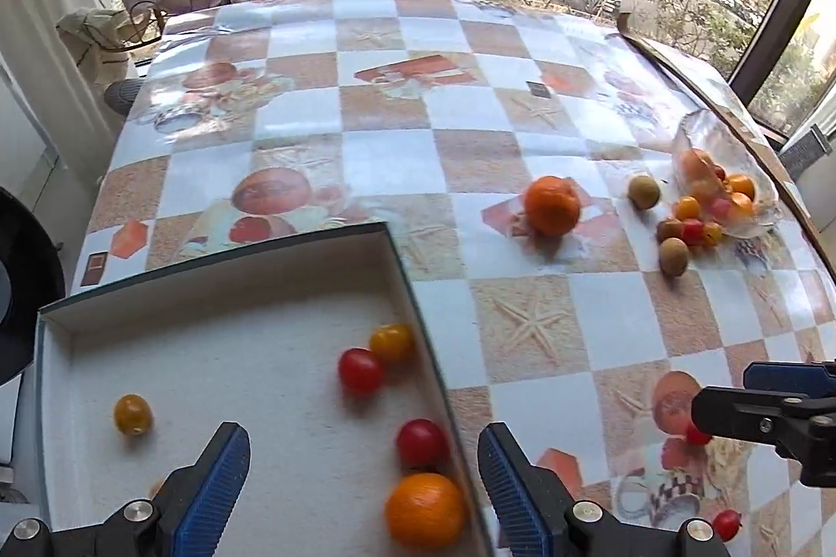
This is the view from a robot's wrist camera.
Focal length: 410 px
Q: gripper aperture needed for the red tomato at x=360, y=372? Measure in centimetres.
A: about 1.9 cm
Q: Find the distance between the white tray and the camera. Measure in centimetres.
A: about 21.4 cm
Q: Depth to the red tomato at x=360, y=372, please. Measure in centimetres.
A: about 19.0 cm
